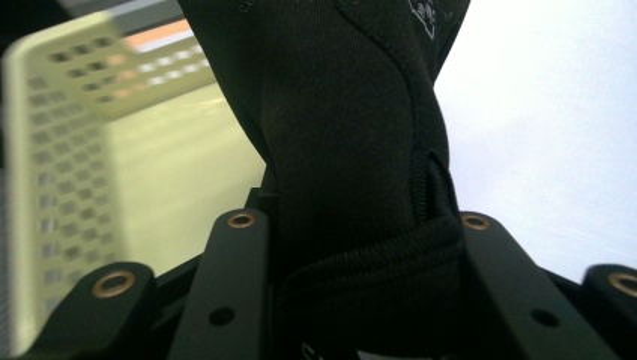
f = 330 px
A straight line from the surface at 473,77 to the surface at 407,198 would be 25.7 cm long.
Between the surface at 371,233 and the surface at 56,162, the distance is 22.2 cm.
The distance between the lens and the surface at 473,77 is 28.2 cm.
Between the surface at 574,158 and the surface at 424,279, the distance is 25.9 cm.
The surface at 371,233 lies at roughly 7.0 cm from the camera.
The photo places the surface at 424,279 at a depth of 6.6 cm.
Seen from the camera, the surface at 574,158 lies at a depth of 25.1 cm.
